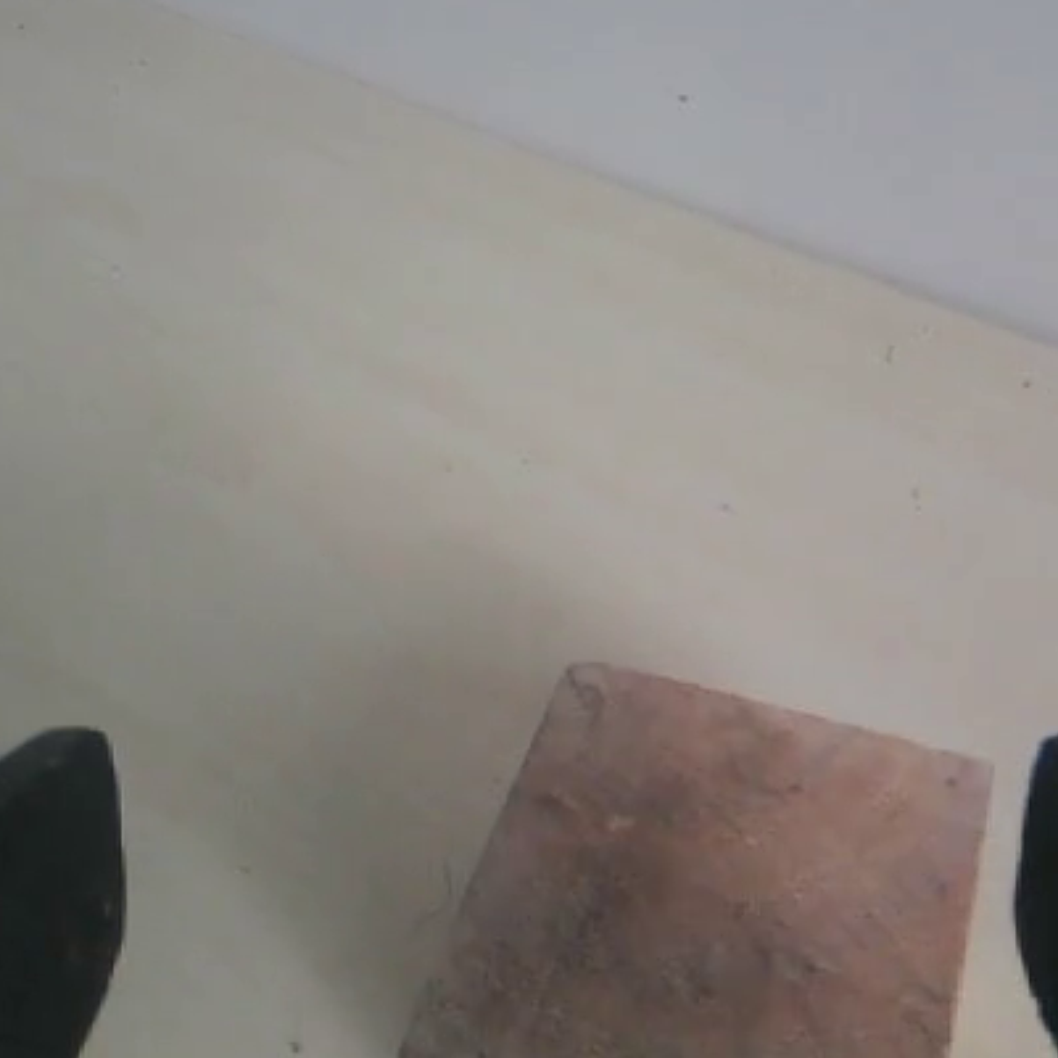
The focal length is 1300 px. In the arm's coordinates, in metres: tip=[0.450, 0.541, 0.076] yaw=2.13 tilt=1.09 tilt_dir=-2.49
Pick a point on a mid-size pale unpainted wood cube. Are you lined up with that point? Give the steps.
Mid-size pale unpainted wood cube: at (705, 914)
Spot straight below the gripper: (614, 982)
Gap right in the picture ~ 0.011 m
Gap up in the picture ~ 0.008 m
Picture right, in the arm's axes = (cos(yaw), sin(yaw)) = (cos(2.13), sin(2.13)) = (-0.531, 0.848)
Picture up, in the arm's axes = (-sin(yaw), cos(yaw)) = (-0.848, -0.531)
Move = gap right * picture right + gap up * picture up = 0.011 * (-0.531, 0.848) + 0.008 * (-0.848, -0.531) = (-0.013, 0.005) m
Goal = tip + move = (0.450, 0.541) + (-0.013, 0.005) = (0.437, 0.546) m
Length of the move = sqrt((-0.013)**2 + 0.005**2) = 0.014 m
Lined up (within 0.02 m)? 0.014 < 0.02, so yes
